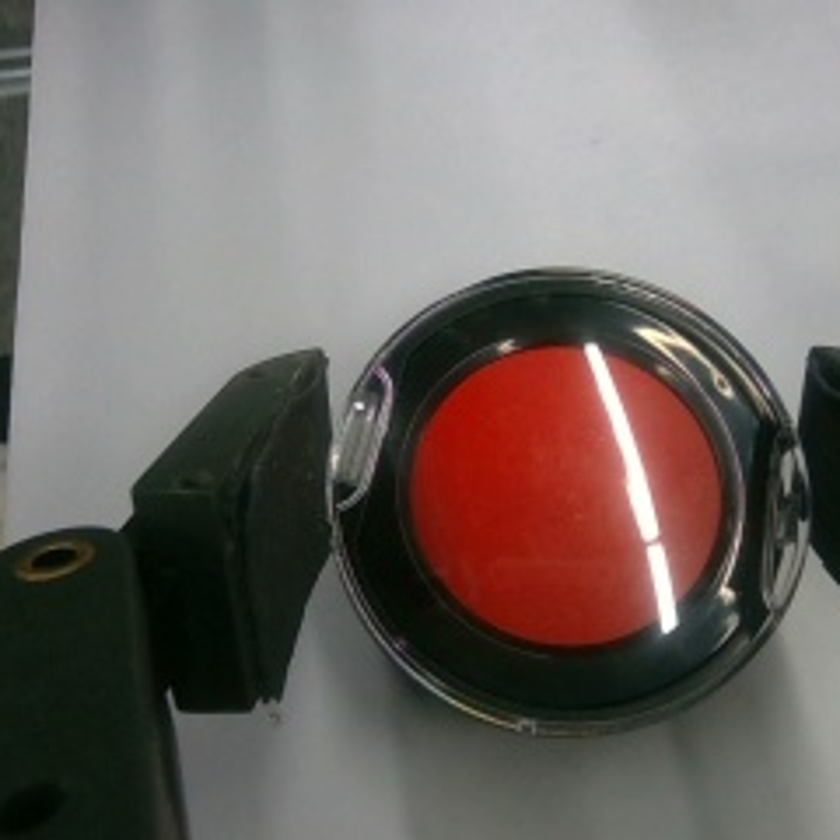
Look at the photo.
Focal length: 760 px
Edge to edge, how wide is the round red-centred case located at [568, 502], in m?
around 0.056 m
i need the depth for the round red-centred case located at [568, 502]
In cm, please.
around 8.7 cm
